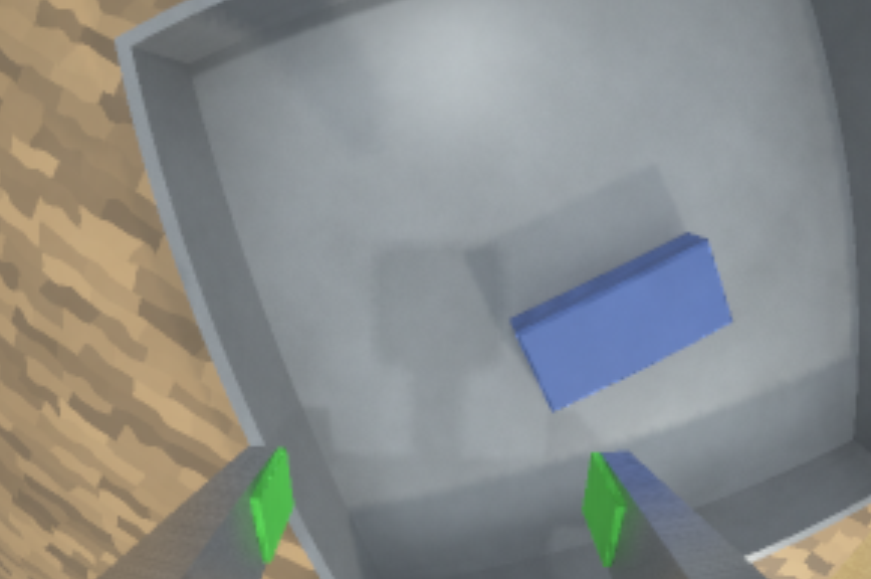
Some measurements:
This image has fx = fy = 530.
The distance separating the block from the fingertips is 7 centimetres.
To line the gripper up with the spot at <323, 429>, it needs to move 4 centimetres left.
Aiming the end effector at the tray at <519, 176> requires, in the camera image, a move up.
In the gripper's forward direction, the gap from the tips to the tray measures 6 centimetres.
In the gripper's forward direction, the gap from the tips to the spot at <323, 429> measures 6 centimetres.
